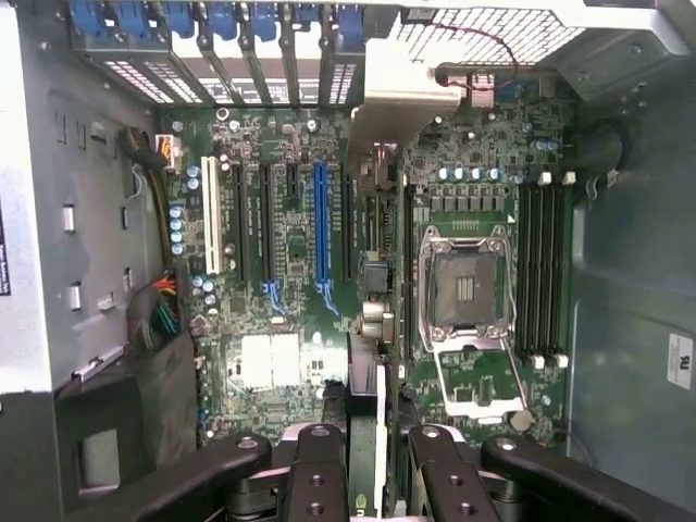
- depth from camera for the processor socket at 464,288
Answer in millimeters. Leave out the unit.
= 348
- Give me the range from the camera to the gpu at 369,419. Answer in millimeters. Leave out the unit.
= 124
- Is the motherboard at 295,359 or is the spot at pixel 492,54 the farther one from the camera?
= motherboard at 295,359
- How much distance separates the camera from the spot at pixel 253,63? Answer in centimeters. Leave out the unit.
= 23.7
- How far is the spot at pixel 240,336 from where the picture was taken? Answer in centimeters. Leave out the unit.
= 33.8
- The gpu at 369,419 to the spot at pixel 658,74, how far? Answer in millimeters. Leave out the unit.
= 248
